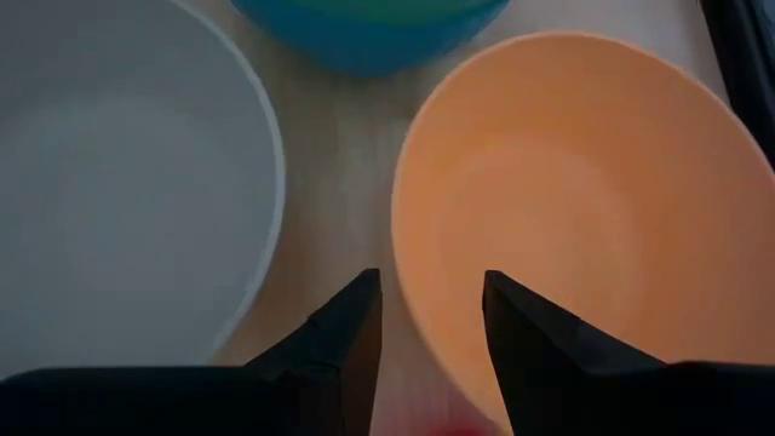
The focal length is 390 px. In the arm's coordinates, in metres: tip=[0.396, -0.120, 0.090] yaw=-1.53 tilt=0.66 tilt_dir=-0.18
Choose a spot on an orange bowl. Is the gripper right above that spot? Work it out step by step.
Orange bowl: at (585, 183)
Where the gripper would land: (408, 295)
Error right in the picture ≈ 0.113 m
Error up in the picture ≈ 0.067 m
Picture right, in the arm's axes = (cos(yaw), sin(yaw)) = (cos(-1.53), sin(-1.53)) = (0.041, -0.999)
Picture up, in the arm's axes = (-sin(yaw), cos(yaw)) = (0.999, 0.041)
Move = error right · picture right + error up · picture up = 0.113 · (0.041, -0.999) + 0.067 · (0.999, 0.041) = (0.072, -0.110) m
Target = tip + move = (0.396, -0.120) + (0.072, -0.110) = (0.468, -0.230) m
Length of the move = √(0.072² + (-0.110)²) = 0.131 m
Lined up (within 0.02 m)? 0.131 ≥ 0.02, so no
